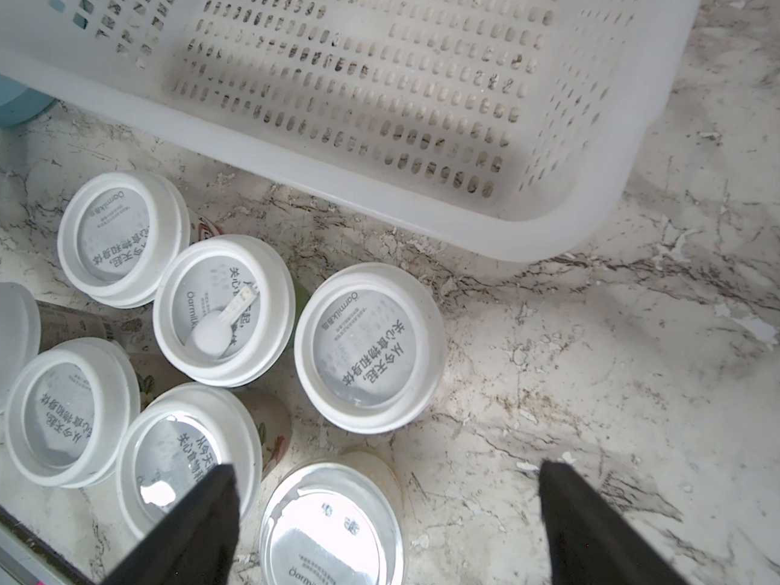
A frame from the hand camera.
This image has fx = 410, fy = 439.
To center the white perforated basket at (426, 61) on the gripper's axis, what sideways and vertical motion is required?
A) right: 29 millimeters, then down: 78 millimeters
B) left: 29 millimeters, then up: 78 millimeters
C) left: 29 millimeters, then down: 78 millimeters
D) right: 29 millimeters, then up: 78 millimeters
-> D
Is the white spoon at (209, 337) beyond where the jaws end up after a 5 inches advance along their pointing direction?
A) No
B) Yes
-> A
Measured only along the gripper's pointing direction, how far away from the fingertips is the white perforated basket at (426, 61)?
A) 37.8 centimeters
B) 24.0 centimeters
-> B
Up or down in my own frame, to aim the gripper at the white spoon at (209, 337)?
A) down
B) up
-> A
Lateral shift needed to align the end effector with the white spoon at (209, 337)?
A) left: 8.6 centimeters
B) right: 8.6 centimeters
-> A
